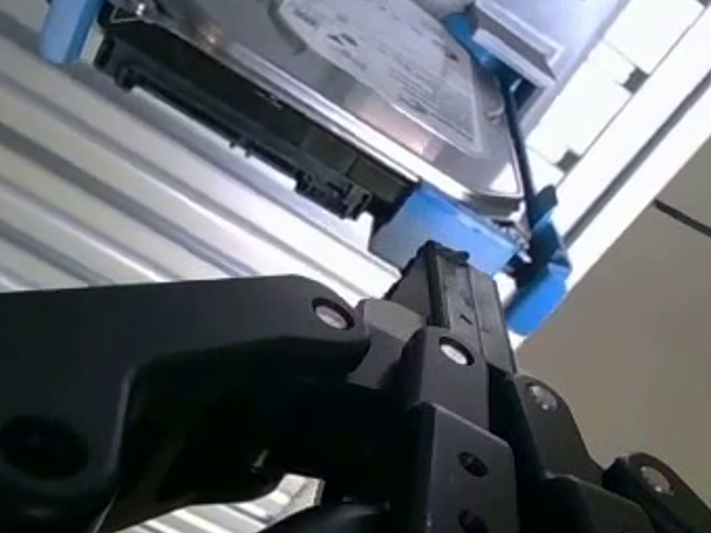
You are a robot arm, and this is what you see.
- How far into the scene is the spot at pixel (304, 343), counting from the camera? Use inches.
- 4.1 inches
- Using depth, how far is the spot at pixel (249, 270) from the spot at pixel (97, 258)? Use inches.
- 2.6 inches
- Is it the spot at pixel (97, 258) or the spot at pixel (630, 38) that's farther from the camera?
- The spot at pixel (97, 258)
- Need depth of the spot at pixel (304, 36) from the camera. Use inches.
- 7.5 inches
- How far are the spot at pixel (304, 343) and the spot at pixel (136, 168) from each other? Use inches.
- 10.2 inches
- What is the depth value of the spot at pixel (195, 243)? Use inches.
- 14.2 inches
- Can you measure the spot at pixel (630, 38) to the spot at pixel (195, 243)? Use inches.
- 7.6 inches
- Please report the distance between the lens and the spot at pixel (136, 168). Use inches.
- 13.6 inches
